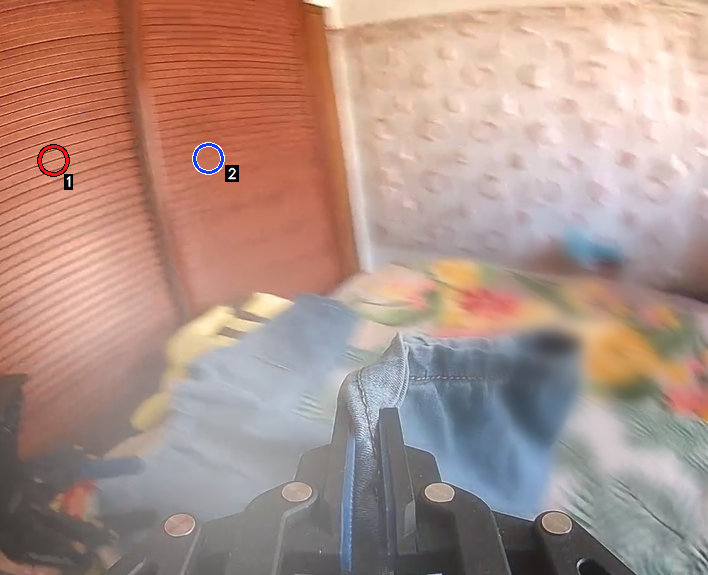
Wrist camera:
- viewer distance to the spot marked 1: 0.649 m
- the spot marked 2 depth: 1.012 m
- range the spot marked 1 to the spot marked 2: 0.458 m
